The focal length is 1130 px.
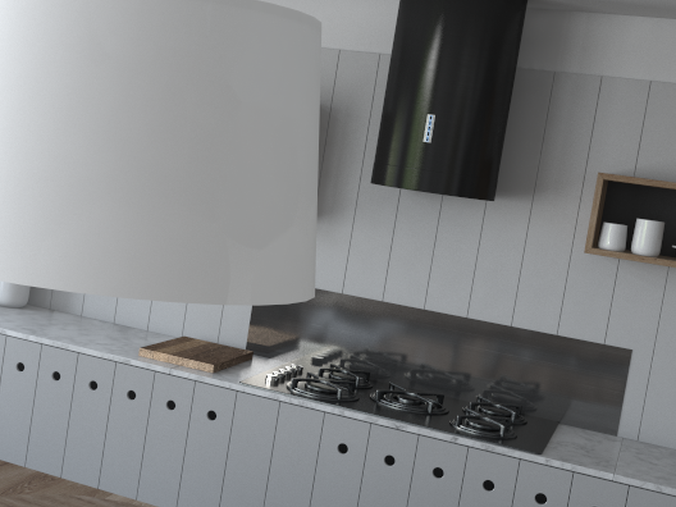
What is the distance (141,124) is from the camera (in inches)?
39.9

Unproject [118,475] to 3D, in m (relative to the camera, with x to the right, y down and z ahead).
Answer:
(-0.76, 0.78, 3.93)

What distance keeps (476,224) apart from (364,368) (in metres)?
0.67

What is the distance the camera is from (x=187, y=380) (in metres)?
3.85

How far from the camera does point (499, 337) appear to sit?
4128 mm

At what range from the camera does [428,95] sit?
3.74 metres

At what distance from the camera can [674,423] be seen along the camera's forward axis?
399 centimetres

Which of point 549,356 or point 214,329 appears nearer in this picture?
point 549,356

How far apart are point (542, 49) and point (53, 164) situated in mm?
3262

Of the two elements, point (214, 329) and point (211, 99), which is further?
point (214, 329)

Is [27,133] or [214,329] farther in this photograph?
[214,329]

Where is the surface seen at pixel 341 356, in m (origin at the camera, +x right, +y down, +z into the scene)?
(0.01, 0.38, 4.29)

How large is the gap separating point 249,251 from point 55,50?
262 mm

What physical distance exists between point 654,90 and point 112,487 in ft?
7.47

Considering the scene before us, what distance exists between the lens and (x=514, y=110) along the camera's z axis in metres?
4.09

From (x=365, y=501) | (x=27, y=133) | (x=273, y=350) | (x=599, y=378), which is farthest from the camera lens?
(x=273, y=350)

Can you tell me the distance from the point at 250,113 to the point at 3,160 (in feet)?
0.78

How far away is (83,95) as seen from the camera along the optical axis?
1.01m

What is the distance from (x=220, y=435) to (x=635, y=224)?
4.92ft

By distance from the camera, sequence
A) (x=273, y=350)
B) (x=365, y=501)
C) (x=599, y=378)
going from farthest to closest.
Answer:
(x=273, y=350) → (x=599, y=378) → (x=365, y=501)

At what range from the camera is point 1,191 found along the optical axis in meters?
1.02

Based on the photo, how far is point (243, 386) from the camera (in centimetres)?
379

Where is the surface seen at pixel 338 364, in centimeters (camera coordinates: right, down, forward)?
(0, 41, 429)
